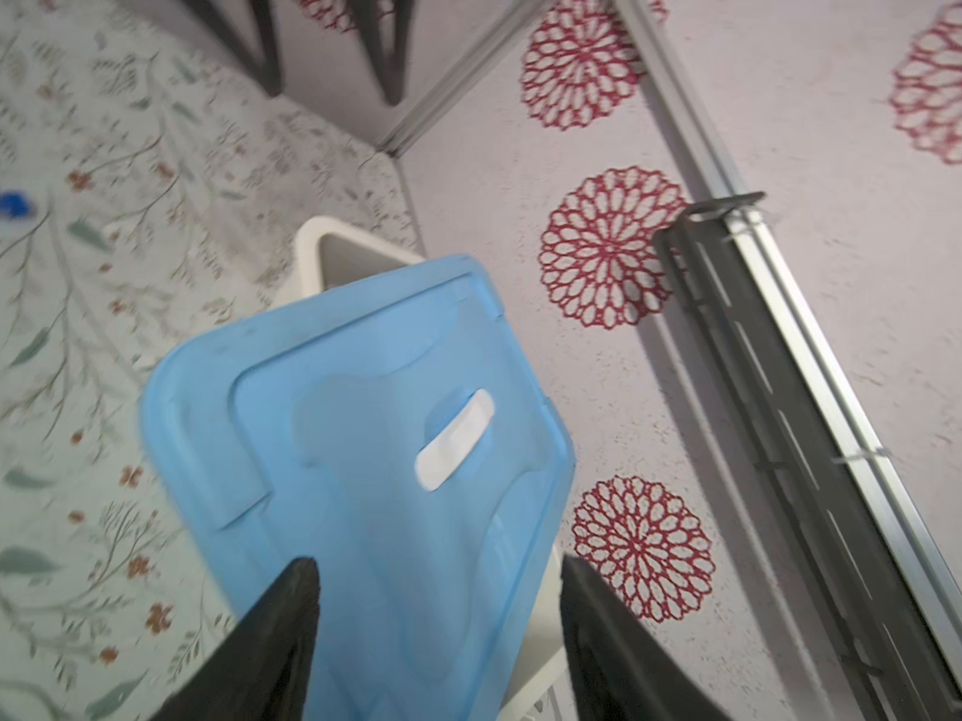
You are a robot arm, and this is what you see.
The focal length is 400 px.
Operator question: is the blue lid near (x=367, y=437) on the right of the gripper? No
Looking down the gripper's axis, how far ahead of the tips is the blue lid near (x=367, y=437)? 0.114 meters
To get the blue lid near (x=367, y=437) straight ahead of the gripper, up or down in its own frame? Down
